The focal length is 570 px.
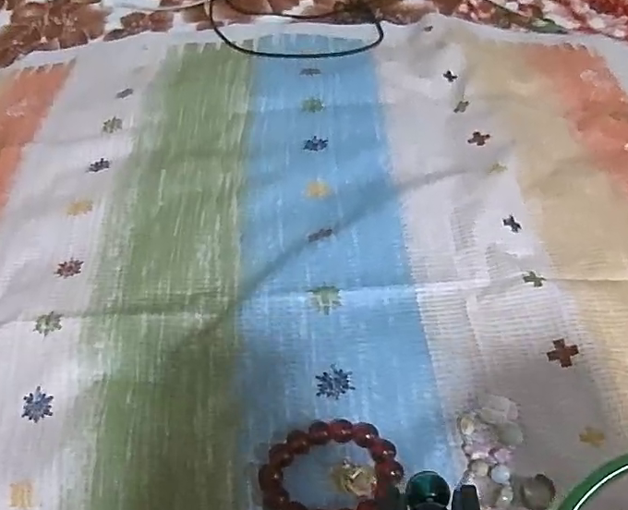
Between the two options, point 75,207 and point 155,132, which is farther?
point 155,132

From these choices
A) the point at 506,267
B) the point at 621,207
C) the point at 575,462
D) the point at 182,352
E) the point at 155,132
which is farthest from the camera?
the point at 155,132

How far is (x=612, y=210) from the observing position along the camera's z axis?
421 millimetres

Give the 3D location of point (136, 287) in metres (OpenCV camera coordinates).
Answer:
(-0.123, 0.018, 0.378)

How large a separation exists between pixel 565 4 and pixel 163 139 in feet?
1.923

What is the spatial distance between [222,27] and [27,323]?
446mm

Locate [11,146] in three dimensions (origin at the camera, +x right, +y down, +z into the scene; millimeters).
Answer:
(-308, -121, 512)

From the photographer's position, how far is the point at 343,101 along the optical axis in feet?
1.724

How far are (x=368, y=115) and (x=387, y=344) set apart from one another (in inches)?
9.81

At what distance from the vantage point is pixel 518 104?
1.744 feet

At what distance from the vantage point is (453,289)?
0.363 metres

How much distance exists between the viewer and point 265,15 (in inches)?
26.70

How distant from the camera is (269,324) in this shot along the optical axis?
1.153 ft

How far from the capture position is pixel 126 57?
2.013ft

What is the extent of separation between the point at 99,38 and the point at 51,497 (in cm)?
57.4

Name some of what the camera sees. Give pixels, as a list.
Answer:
- dark red bead bracelet [331, 464]
- pale shell bracelet [497, 443]

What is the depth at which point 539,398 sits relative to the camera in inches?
11.97

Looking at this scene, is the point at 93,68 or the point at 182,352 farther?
the point at 93,68
